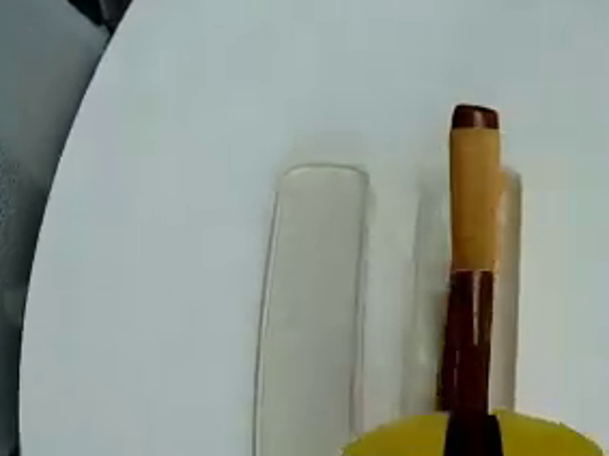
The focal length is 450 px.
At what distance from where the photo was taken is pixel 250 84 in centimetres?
29.5

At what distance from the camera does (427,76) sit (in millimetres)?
269

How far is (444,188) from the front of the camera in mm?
239

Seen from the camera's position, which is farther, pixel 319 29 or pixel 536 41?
pixel 319 29

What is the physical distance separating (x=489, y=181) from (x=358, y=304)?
117 millimetres

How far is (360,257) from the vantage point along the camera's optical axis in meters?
0.237

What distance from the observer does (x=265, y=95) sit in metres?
0.289

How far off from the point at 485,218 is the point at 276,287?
139 millimetres

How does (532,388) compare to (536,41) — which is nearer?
(532,388)

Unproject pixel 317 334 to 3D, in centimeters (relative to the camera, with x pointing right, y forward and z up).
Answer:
(0.5, 22.9, -5.4)

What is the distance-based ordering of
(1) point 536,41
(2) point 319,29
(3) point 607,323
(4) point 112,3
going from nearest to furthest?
(3) point 607,323 → (1) point 536,41 → (2) point 319,29 → (4) point 112,3

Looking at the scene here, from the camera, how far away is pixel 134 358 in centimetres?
24.8

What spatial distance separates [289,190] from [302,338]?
83mm

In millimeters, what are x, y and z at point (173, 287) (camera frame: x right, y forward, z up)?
(-78, 257, -33)

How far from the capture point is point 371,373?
0.710ft

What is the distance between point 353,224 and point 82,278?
182 millimetres

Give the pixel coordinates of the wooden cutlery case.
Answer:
[493,274]

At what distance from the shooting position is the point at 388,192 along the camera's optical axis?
0.247 meters
